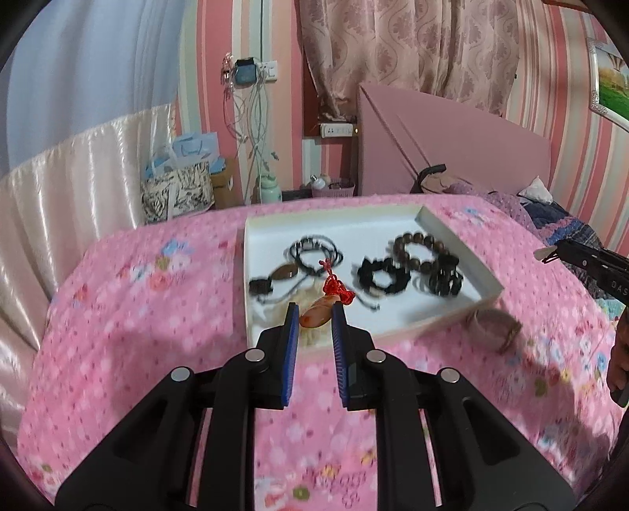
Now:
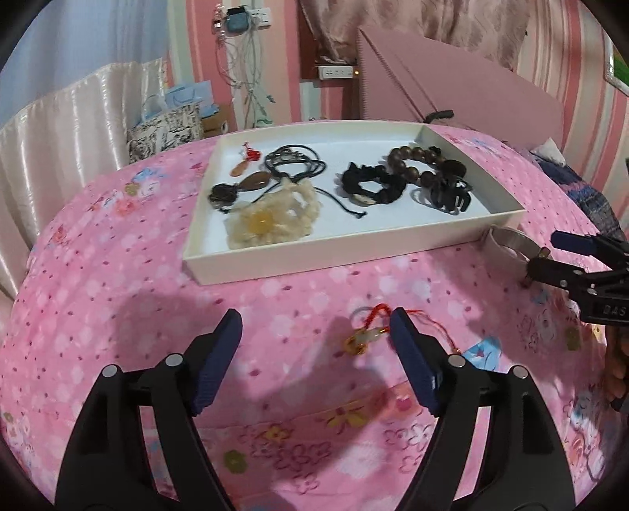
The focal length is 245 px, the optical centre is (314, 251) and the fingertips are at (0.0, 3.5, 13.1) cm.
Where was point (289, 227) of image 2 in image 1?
[324, 329]
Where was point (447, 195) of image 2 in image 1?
[442, 283]
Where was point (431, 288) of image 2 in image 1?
[427, 365]
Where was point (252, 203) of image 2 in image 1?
[286, 296]
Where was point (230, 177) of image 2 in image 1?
[260, 265]
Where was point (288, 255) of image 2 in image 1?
[328, 350]
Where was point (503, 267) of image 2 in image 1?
[483, 342]
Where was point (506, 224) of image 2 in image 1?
[488, 305]
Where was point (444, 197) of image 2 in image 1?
[440, 285]
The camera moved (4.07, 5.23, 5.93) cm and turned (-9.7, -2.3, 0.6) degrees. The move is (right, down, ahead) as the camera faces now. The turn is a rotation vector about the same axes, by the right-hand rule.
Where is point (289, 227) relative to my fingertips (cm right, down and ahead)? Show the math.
In image 1: (324, 329)
Lens distortion: small
Corrected for the turn = (324, 329) rotated by (9.7, 2.3, -0.6) degrees = (334, 285)
Parallax in y = 285 - 227 = 58 px
Pixels from centre = 285 - 251 = 34 px
Depth = (focal length × move down - pixels from centre × move ahead) / parallax = (245 × 5.23 - 34 × 5.93) / 58 = (1281.35 - 201.62) / 58 = 1079.73 / 58 = 18.6 cm
Right of the camera = (x - centre x) × depth / focal length = (289 - 314) × 18.6 / 245 = -1.9 cm
Down from the camera = (y - centre y) × depth / focal length = (227 - 251) × 18.6 / 245 = -1.8 cm
From the fingertips = (right, down, depth) - fingertips = (-1.9, -1.8, 18.6) - (0.0, 3.5, 13.1) = (-1.9, -5.3, 5.5) cm
Would the fingertips close on that exact spot? no
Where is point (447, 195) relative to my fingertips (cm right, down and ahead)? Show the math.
In image 1: (442, 283)
Lens distortion: too large to triangulate
Depth ≈ 22.3 cm
Right of the camera ≈ 13.9 cm
Down from the camera ≈ -5.9 cm
From the fingertips = (right, down, depth) - fingertips = (13.9, -5.9, 22.3) - (0.0, 3.5, 13.1) = (13.9, -9.4, 9.2) cm
Would the fingertips close on that exact spot? no
